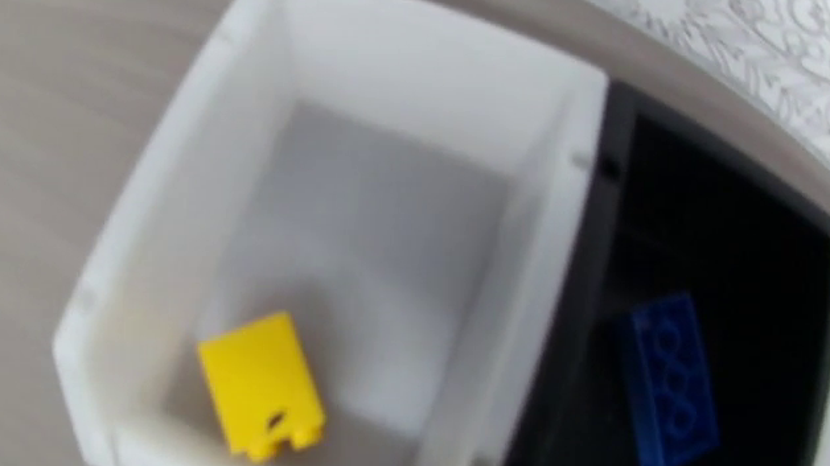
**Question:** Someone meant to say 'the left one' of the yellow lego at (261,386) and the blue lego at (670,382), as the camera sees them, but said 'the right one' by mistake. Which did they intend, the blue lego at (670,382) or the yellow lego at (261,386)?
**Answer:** the yellow lego

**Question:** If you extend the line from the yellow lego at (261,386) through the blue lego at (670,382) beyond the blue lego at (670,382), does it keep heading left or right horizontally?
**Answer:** right

